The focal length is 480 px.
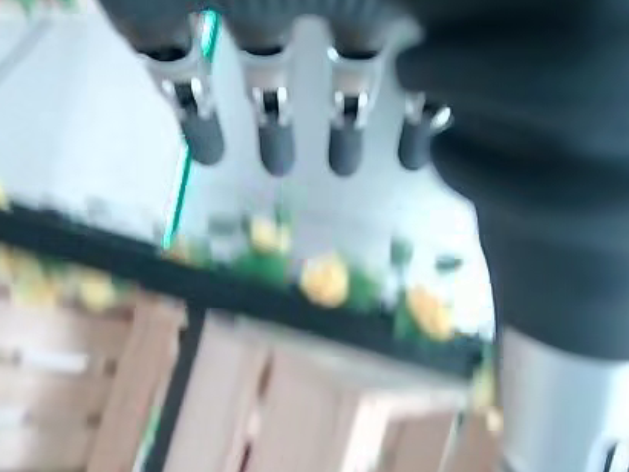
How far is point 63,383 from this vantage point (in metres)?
0.557

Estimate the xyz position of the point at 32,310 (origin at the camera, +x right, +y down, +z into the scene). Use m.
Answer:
(-0.305, 0.083, 0.535)

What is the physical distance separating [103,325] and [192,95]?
1.625 ft

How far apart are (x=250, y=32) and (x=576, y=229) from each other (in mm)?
100

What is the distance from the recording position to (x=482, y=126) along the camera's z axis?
7.0cm

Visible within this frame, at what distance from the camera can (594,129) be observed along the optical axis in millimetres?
57

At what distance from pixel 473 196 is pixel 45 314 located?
22.55 inches

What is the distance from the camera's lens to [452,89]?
6.7cm

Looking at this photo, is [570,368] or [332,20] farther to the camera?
[332,20]

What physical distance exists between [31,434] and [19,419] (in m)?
0.024

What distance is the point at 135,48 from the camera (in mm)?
122

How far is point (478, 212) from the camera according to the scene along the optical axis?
78 millimetres

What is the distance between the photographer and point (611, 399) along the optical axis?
8.2cm

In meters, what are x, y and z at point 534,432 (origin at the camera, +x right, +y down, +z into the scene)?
(0.047, 0.041, 0.094)

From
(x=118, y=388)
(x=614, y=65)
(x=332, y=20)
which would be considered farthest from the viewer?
(x=118, y=388)

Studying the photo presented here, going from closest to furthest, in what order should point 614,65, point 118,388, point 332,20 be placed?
point 614,65 < point 332,20 < point 118,388

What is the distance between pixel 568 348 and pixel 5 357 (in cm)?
59.6

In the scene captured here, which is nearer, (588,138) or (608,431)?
(588,138)

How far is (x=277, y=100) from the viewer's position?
17.5 centimetres

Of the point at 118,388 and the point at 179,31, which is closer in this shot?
the point at 179,31

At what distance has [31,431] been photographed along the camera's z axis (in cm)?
54.5

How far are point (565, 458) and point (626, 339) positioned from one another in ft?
0.115

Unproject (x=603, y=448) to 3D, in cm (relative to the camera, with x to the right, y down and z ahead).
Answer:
(5.8, 4.2, 8.9)
